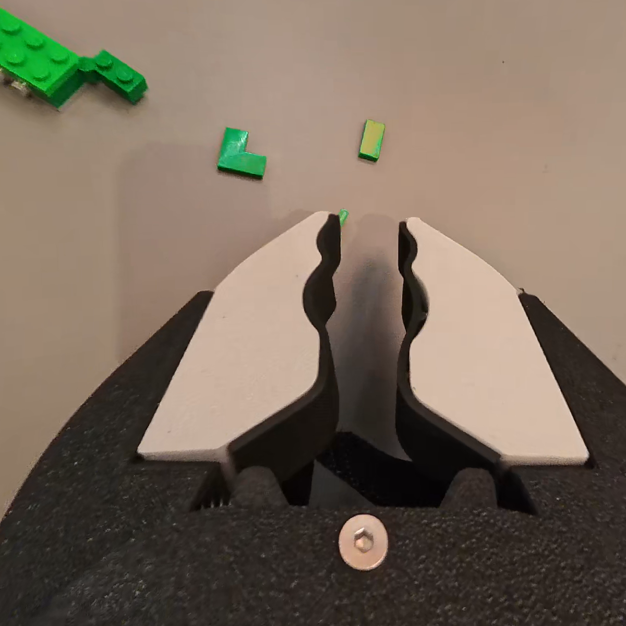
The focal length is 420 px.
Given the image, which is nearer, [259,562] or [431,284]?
[259,562]

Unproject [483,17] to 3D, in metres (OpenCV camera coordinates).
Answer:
(0.081, -0.141, 0.172)

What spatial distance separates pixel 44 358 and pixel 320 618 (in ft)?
0.389

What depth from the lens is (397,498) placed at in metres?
0.144

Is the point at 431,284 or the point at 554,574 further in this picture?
the point at 431,284

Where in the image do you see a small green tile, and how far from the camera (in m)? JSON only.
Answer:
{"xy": [371, 140], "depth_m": 0.154}

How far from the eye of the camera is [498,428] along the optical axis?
66mm

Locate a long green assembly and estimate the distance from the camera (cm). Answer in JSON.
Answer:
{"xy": [19, 44], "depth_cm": 13.2}

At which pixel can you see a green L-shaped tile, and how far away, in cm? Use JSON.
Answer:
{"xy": [241, 154], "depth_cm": 14.7}

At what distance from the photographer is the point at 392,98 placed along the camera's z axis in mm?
161

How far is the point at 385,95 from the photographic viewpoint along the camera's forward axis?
16.1 cm

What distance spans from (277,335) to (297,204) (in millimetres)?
79

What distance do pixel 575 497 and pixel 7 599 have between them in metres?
0.070

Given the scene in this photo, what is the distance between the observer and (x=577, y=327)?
0.160m

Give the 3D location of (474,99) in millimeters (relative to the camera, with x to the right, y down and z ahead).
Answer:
(72, -95, 166)

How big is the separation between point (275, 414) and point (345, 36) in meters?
0.161

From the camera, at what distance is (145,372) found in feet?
0.268

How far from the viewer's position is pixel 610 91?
0.177 m

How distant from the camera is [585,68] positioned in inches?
6.94
